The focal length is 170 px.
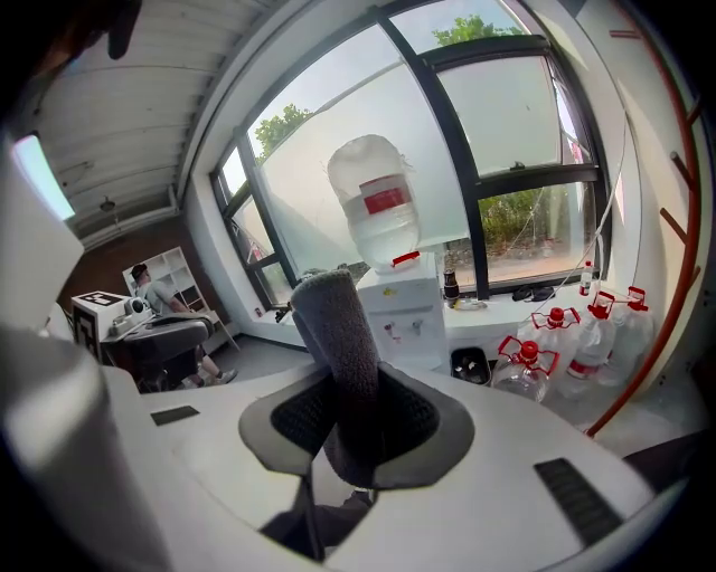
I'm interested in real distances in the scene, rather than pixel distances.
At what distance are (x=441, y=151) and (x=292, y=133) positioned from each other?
3.942 feet

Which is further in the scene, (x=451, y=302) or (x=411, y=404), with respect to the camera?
(x=451, y=302)

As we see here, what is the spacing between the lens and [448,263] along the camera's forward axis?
1.085 m

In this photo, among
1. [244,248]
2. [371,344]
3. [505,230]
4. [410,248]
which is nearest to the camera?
[371,344]

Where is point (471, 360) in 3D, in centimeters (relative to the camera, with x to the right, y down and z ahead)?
(67.6, 46.4, 84.9)

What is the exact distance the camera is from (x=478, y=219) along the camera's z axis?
0.791 metres

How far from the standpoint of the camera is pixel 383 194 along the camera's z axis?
48.6cm

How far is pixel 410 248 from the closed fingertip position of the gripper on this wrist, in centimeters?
52.9

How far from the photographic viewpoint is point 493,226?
857mm

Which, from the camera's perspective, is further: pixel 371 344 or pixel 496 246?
pixel 496 246

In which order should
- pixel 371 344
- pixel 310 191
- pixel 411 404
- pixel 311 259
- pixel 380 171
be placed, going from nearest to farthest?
pixel 411 404 → pixel 371 344 → pixel 380 171 → pixel 310 191 → pixel 311 259

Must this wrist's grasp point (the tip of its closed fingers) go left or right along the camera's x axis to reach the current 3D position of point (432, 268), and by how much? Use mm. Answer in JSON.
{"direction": "right", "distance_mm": 259}

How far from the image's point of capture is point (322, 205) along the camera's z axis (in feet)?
4.282

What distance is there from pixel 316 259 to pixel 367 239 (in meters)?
1.137

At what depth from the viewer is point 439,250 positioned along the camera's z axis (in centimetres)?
107.3

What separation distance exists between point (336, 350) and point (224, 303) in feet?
11.493

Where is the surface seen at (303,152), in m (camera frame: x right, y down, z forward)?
(-0.449, -1.074, 1.154)

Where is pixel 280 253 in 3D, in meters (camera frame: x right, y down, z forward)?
(-0.833, -0.319, 1.698)

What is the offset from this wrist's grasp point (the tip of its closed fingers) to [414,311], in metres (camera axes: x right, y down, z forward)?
(0.206, 0.048, 0.472)

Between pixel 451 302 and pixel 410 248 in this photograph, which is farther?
pixel 451 302

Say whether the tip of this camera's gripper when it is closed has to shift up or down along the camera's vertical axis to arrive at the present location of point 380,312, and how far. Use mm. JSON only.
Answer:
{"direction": "down", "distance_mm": 58}

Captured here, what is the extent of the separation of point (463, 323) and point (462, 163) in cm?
88.6

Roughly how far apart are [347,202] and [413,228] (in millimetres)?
242

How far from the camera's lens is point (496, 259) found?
3.103 ft

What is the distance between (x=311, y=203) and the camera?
1.345 metres

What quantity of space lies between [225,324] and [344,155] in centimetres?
339.9

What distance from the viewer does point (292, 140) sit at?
113.6cm
